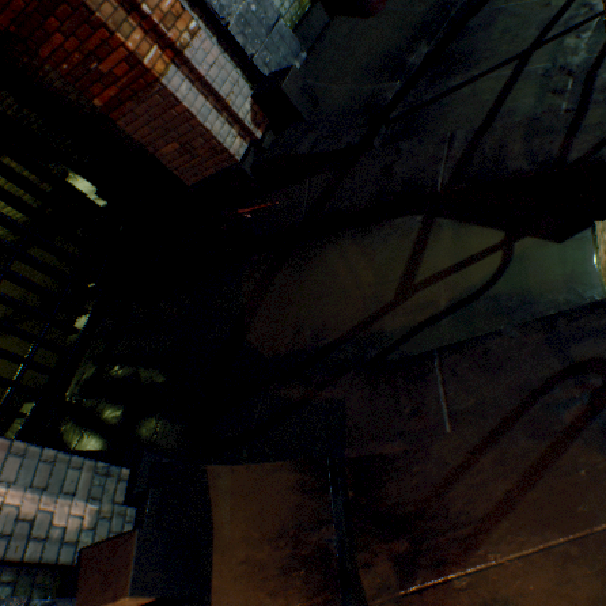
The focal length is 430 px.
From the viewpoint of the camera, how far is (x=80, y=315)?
251 inches

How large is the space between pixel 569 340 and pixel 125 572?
2659 millimetres

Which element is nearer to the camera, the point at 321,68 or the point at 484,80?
the point at 484,80

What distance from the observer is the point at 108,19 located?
12.4 ft

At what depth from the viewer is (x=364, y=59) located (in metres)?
4.77

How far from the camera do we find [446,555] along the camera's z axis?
83.3 inches

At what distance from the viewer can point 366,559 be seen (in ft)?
7.69

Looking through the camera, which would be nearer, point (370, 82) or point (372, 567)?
point (372, 567)

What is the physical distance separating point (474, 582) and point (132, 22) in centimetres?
484

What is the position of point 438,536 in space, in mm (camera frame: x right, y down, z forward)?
(693, 1177, 2180)

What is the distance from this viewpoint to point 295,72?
445 cm

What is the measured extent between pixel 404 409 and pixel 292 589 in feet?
3.78

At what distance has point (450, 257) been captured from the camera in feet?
10.8

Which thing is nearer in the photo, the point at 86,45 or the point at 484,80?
the point at 484,80

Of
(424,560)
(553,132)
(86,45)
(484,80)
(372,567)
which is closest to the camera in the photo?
(424,560)

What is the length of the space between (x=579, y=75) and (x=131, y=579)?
4331mm

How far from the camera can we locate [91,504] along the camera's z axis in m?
2.83

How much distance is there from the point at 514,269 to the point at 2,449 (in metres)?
3.48

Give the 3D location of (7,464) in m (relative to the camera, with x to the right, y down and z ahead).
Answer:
(-1.72, 0.94, 2.69)

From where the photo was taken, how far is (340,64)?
4.87 metres

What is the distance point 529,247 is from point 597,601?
7.12 feet

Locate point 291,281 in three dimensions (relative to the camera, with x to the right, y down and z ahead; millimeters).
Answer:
(-93, -208, 4217)

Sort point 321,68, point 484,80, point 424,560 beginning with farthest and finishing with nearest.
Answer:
point 321,68 → point 484,80 → point 424,560
